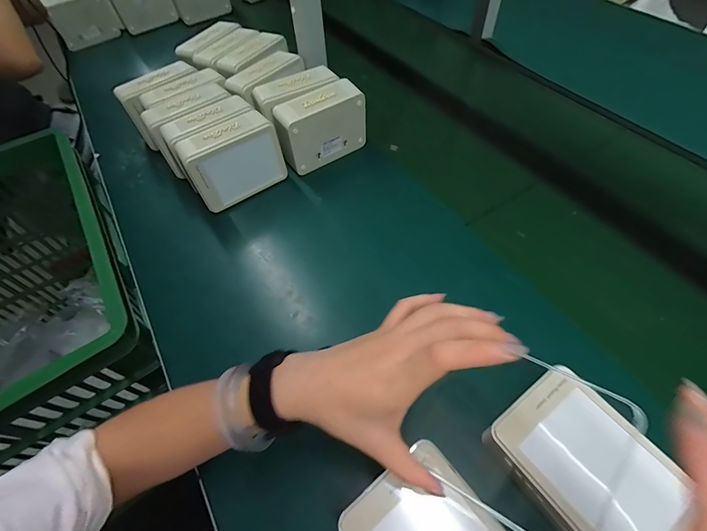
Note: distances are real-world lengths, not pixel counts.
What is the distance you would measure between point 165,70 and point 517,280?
0.699m

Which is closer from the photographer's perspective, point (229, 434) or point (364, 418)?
point (364, 418)

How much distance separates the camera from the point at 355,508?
0.287 metres

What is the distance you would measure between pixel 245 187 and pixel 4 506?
1.415 ft

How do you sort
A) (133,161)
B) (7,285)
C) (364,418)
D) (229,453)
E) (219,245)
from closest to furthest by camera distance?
(364,418)
(229,453)
(219,245)
(133,161)
(7,285)

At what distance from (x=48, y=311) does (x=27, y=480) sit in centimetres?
71.7

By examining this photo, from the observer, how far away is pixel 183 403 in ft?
0.952

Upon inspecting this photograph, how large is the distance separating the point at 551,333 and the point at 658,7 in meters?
1.508

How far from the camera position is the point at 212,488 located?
0.394m

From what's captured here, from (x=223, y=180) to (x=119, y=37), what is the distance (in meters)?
0.727

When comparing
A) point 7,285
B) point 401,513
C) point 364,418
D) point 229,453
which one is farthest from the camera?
point 7,285

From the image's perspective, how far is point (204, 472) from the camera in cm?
39.1

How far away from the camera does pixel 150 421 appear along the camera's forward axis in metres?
0.287

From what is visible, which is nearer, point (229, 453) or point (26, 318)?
point (229, 453)

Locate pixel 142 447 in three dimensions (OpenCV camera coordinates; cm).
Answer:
(-17.3, 14.9, 28.5)

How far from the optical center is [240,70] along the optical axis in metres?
0.589

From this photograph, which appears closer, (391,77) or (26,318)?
(391,77)

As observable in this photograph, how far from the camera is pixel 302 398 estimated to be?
24.4 centimetres

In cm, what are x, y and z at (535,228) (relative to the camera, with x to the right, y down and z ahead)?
(29.8, -6.0, 57.1)

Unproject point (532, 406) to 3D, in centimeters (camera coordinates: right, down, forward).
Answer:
(16.5, 13.0, 32.1)

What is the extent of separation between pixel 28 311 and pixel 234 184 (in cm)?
62.3

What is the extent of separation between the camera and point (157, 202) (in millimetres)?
585

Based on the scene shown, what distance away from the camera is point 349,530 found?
0.279m
